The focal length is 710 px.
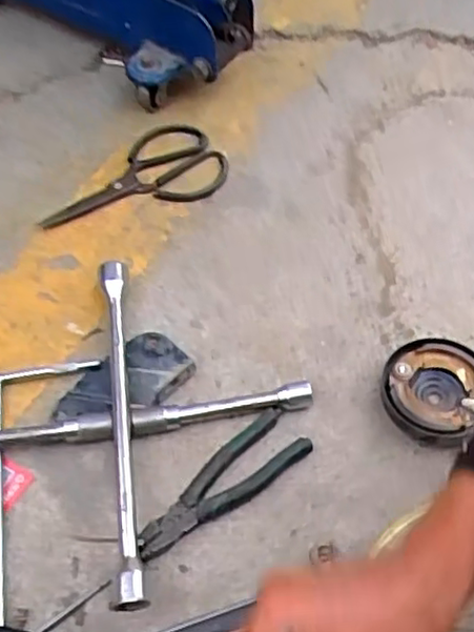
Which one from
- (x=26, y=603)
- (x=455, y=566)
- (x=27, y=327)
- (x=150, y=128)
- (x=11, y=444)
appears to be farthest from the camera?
(x=150, y=128)

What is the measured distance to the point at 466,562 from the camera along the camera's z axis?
0.330 meters

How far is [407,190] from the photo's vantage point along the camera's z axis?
2.700ft

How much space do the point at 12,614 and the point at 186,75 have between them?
60.8 centimetres

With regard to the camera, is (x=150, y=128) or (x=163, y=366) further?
(x=150, y=128)

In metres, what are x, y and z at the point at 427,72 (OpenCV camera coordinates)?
(0.253, -0.321, 0.948)

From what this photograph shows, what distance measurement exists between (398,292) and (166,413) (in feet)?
0.920

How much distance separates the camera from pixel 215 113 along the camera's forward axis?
0.886 meters

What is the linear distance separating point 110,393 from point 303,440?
7.44 inches

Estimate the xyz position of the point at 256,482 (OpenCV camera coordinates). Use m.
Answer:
(0.018, 0.149, 0.621)

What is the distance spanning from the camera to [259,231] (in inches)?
31.17

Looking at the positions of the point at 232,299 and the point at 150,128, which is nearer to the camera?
the point at 232,299

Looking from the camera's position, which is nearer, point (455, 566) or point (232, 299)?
point (455, 566)

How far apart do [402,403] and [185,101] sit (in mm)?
462

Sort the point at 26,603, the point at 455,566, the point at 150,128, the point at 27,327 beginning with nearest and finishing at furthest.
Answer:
the point at 455,566, the point at 26,603, the point at 27,327, the point at 150,128

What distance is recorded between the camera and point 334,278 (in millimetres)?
759

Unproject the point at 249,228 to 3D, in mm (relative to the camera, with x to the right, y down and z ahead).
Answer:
(15, -95, 793)

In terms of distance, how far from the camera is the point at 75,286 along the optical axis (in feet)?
2.447

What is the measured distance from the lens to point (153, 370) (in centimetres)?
69.1

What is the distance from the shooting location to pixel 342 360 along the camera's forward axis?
0.706 m

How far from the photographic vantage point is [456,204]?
0.815 meters

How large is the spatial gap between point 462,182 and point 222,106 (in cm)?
30.6

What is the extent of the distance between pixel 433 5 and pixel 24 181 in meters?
0.617
